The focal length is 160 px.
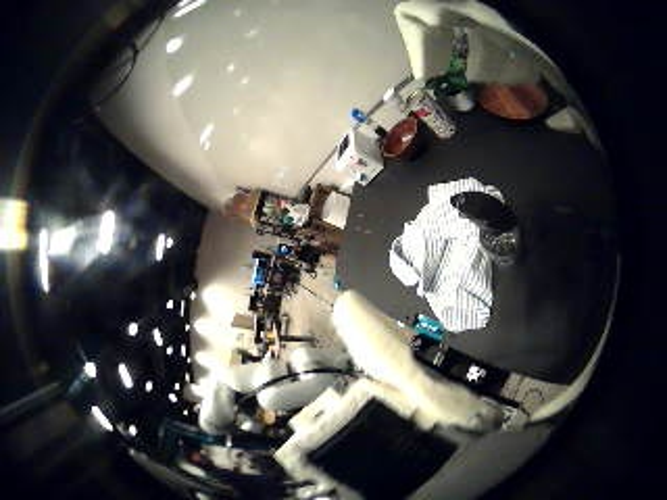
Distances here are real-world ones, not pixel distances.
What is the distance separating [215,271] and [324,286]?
5.092m

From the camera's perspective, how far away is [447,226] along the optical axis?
0.308 meters

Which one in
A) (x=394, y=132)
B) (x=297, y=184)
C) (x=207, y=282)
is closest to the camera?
(x=394, y=132)

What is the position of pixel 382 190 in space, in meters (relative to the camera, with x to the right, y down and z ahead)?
(0.234, -0.256, 0.680)

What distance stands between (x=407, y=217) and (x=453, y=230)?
8.81 inches

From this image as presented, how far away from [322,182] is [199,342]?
7.863m

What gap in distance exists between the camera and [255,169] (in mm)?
1675

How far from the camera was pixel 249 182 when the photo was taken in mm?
2102

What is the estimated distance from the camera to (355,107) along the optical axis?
0.666m

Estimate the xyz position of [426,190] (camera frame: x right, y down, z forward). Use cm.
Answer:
(31.4, -18.5, 45.7)

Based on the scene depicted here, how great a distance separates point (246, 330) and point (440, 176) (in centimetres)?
676.2

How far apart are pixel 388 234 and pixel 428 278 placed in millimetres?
262

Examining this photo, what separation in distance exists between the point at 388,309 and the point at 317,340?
2.557m

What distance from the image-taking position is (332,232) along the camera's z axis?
1717mm

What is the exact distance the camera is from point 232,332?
529.1 cm

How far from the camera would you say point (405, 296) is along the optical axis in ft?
1.425

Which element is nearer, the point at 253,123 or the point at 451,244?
the point at 451,244

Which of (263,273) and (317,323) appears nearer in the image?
(317,323)

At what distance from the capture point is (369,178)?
0.771 m

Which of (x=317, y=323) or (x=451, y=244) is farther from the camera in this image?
(x=317, y=323)

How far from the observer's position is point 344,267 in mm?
794

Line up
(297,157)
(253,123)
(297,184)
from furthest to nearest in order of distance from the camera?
(297,184), (297,157), (253,123)

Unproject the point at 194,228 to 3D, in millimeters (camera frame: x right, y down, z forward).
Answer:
(-5248, -716, 4867)
